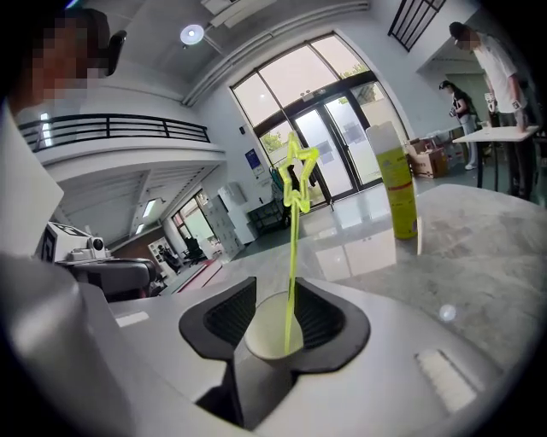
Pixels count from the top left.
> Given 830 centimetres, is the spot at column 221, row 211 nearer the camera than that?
yes
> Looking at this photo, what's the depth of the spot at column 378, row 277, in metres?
~0.179 metres
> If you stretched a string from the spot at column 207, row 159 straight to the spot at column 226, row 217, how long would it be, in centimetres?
~161.0 centimetres
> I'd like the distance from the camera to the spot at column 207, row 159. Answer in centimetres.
~275.0 centimetres
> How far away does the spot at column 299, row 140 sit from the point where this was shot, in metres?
~2.888 metres
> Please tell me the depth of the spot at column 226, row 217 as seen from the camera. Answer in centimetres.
~348.9 centimetres
